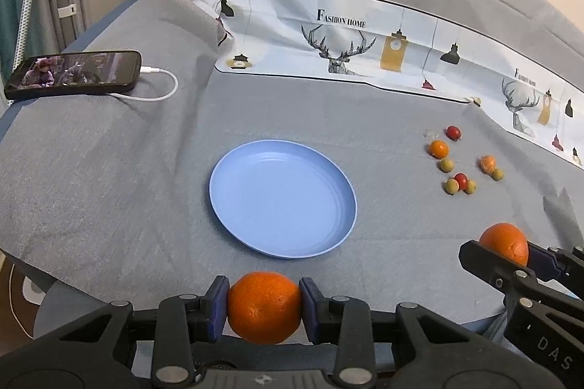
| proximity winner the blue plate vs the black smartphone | the black smartphone |
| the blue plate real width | 0.199 metres |
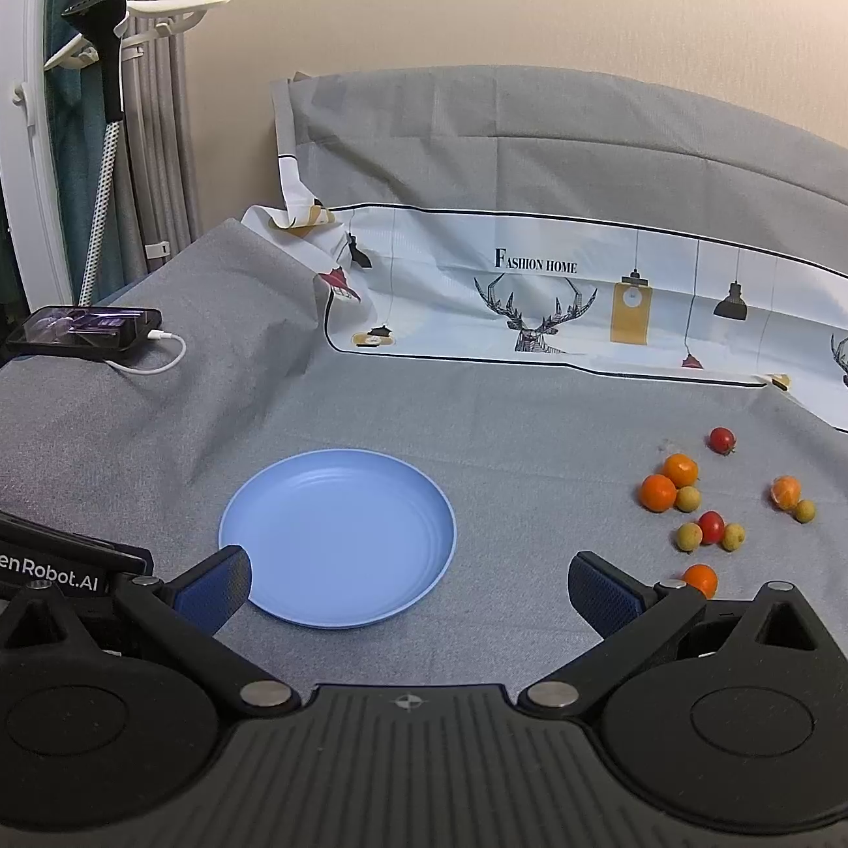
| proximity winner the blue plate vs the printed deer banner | the blue plate |
